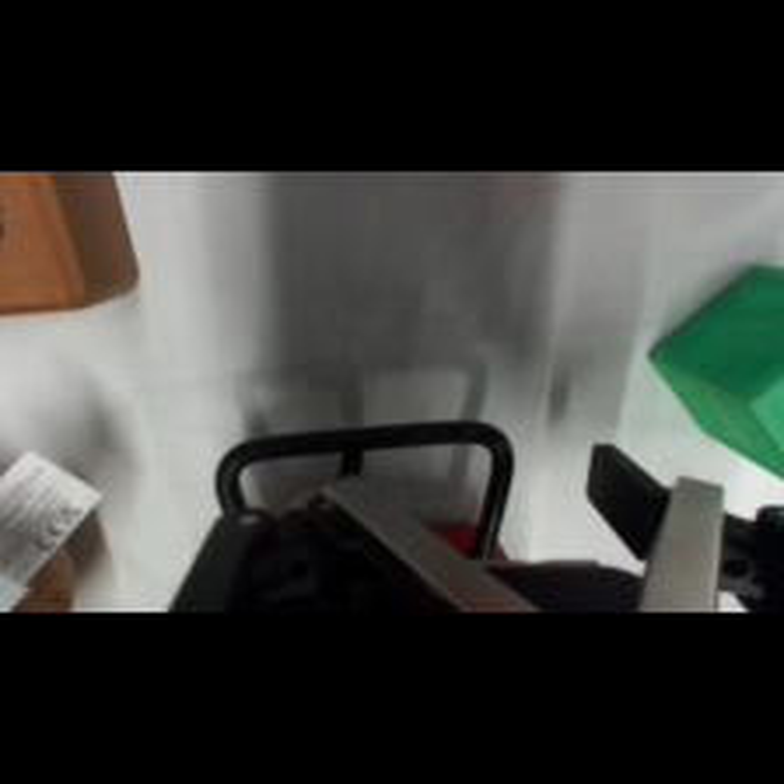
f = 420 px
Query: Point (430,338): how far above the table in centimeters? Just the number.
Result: 0.0
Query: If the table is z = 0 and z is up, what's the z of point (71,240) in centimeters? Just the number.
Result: 3.5
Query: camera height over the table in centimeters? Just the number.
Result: 17.1
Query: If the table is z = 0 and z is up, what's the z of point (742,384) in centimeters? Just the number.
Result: 4.4
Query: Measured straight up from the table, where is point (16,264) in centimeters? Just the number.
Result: 3.8
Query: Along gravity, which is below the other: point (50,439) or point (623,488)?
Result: point (50,439)
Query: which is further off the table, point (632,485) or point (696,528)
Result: point (696,528)
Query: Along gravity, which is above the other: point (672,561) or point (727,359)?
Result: point (672,561)
